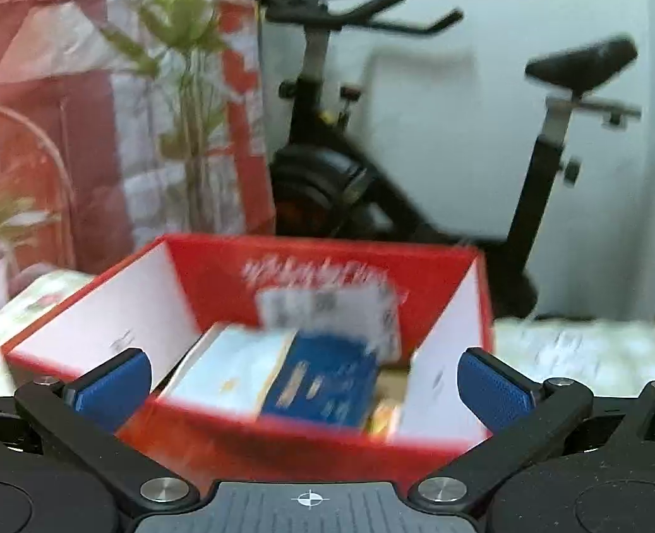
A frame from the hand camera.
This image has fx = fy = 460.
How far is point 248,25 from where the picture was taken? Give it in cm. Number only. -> 94.7
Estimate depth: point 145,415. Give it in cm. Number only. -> 22.6
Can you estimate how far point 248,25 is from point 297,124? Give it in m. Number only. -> 0.287
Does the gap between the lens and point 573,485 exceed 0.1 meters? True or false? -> False.
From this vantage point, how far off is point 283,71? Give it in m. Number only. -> 1.193
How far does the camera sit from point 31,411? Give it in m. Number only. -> 0.071
